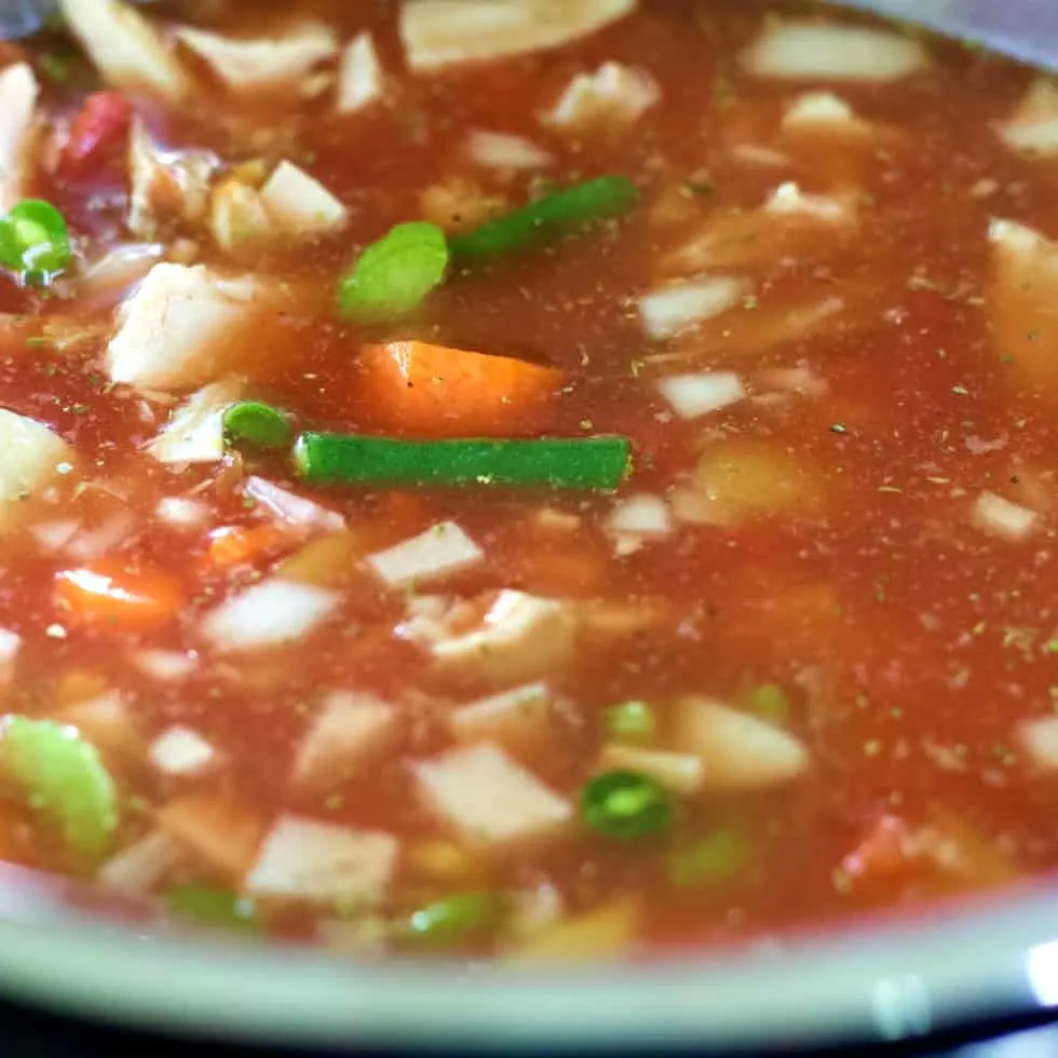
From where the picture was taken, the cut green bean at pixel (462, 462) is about 0.27 meters away.
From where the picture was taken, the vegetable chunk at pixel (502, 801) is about 0.24 meters away.
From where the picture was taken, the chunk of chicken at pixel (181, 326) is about 0.29 meters away.
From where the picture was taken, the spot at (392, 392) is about 0.29 meters away.
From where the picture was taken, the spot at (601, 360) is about 0.29 meters away.
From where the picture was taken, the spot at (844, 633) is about 0.26 meters away.
